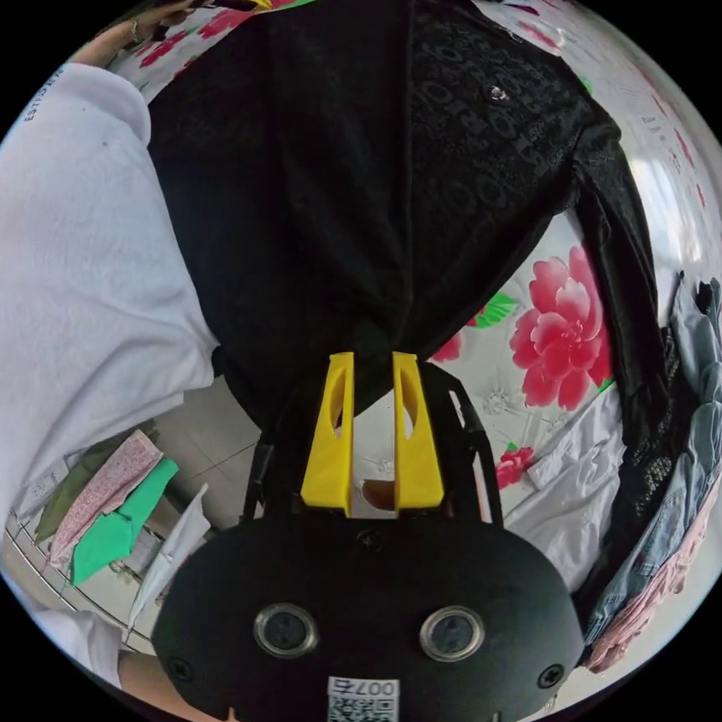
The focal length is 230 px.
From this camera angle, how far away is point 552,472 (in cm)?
33.6

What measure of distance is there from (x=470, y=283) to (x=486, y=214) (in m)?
0.091

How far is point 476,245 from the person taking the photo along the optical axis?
0.780ft

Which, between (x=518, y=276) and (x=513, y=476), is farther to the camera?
(x=513, y=476)

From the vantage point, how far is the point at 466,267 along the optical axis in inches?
9.74

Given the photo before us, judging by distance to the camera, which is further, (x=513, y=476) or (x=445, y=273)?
(x=513, y=476)

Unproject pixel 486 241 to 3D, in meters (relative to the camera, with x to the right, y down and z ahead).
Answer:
(0.150, -0.143, 0.235)

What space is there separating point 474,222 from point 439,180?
6.6 cm

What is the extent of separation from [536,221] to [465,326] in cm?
17.1

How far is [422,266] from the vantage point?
0.834ft

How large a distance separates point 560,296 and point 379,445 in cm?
34.0

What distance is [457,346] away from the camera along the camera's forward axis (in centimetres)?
28.3

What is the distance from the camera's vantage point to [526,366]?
0.930ft

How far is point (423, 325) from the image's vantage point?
0.272 meters

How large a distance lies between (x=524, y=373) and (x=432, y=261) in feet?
0.673

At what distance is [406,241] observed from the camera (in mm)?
242

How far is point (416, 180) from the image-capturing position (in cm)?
22.1

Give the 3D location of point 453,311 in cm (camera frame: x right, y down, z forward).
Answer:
(11.0, -6.0, 26.2)

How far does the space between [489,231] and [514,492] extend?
47.0cm

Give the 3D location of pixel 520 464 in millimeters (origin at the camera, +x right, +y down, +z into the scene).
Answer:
(291, 188, 342)
